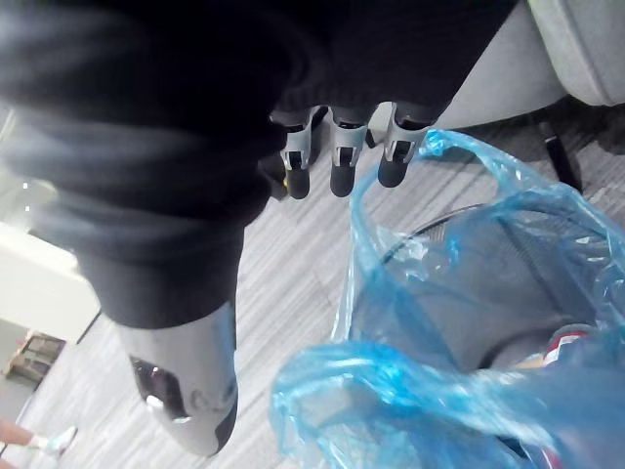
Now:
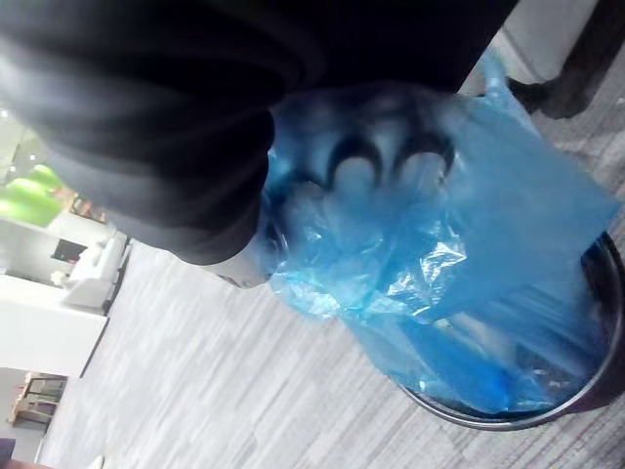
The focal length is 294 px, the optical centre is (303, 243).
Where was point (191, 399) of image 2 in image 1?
hidden
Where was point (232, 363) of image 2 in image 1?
hidden
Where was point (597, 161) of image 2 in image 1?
out of view
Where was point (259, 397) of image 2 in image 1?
hidden
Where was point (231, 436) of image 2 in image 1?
hidden
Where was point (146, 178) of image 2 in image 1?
moved
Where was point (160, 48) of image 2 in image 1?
on the gripper
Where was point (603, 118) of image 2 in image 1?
out of view
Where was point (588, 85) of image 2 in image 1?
out of view
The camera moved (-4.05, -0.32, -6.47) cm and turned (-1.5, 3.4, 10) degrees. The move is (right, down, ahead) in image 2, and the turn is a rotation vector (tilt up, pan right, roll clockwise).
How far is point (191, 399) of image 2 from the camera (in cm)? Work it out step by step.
Match in image 1: hidden, so can't triangulate
Depth ~ 127.8 cm
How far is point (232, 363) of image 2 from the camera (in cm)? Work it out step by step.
Match in image 1: hidden, so can't triangulate
Depth ~ 110.0 cm
